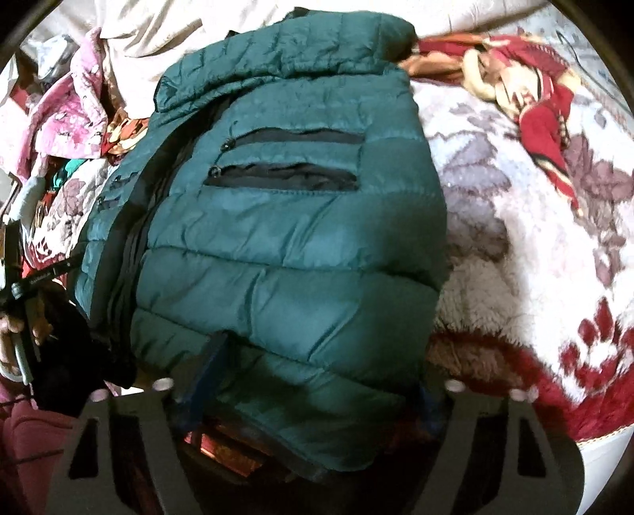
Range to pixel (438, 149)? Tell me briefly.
Roughly 15.0 cm.
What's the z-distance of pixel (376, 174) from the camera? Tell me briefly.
11.8 cm.
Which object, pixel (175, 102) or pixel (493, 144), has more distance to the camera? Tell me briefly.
Pixel (175, 102) sits farther back.
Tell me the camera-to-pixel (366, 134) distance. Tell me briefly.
It's 13.7 cm away.
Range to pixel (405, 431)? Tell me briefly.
9.3 cm from the camera.
